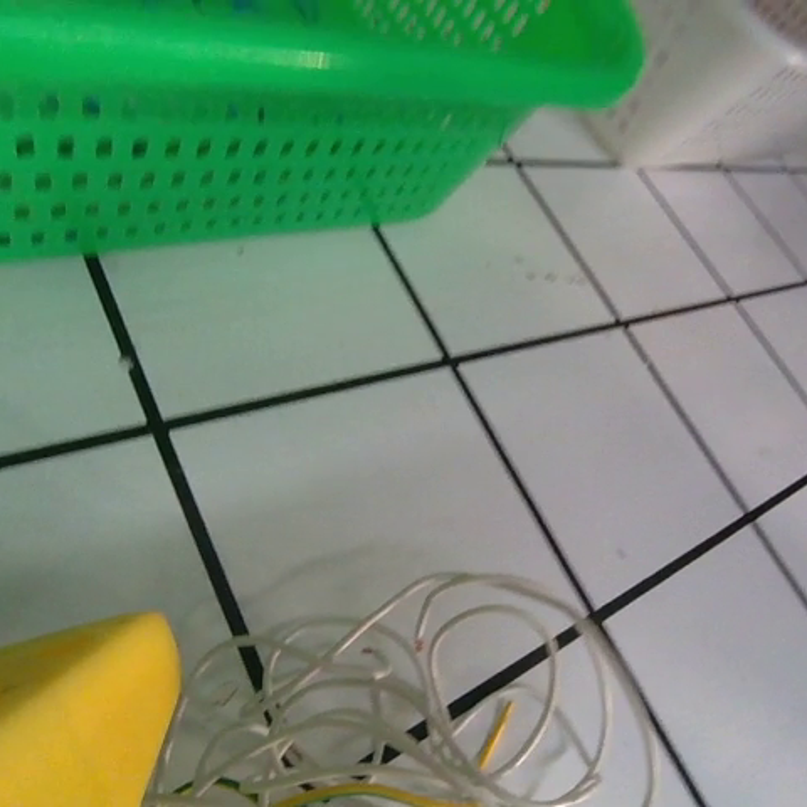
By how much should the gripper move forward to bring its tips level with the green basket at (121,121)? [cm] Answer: 8.2 centimeters
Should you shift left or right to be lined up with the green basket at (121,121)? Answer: Left
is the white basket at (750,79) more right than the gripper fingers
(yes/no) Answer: Yes
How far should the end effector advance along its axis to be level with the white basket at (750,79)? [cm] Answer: 27.0 centimeters
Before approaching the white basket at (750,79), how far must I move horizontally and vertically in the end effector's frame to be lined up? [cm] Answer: Right by 11.6 centimeters; up by 7.2 centimeters
